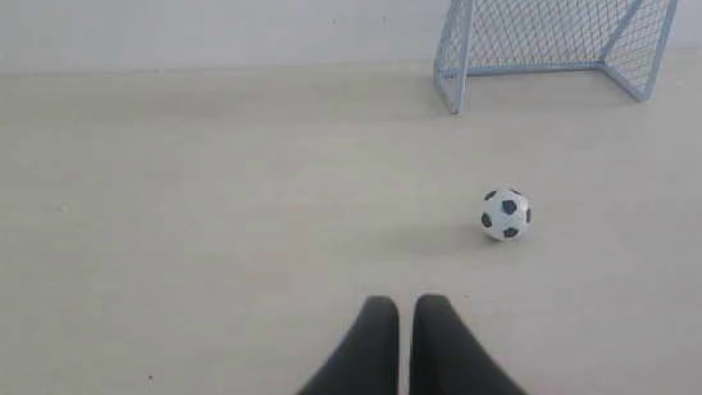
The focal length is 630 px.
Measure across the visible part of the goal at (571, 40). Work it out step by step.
Real size ≈ 21.6 cm
Edge pixels: (439, 43), (668, 38)
Size in pixels = √((668 − 439)² + (43 − 38)²) = 229 px
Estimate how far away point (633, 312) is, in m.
0.379
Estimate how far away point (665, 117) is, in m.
0.597
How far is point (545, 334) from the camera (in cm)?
36.3
